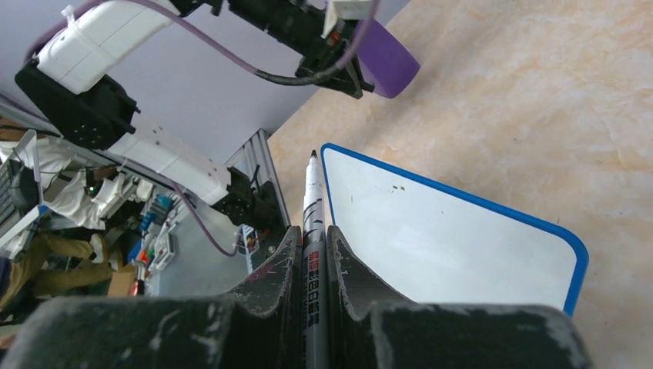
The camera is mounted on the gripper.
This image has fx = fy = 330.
how far away is the surface at (21, 174) from the camera in this shot
(in mm) No need to be exact. Number only.
716

Which is the more faraway one, the surface at (272, 50) or the surface at (510, 264)?
surface at (272, 50)

does the camera sit more than 5400 millimetres from the surface at (118, 250)
No.

Estimate, in the real 3D scene, the distance from the surface at (272, 50) to the surface at (118, 250). (in mm) No need to be exact. Number only.
2908

Estimate depth: the surface at (614, 234). (in mm) No need to be exact. Number only.
347

Which is nearer to us in this shot, the surface at (589, 48) or the surface at (374, 141)?
surface at (589, 48)

What is the true 3D distance from the surface at (614, 234) to the surface at (589, 48)? (in mm) No need to be exact. Number only.
263

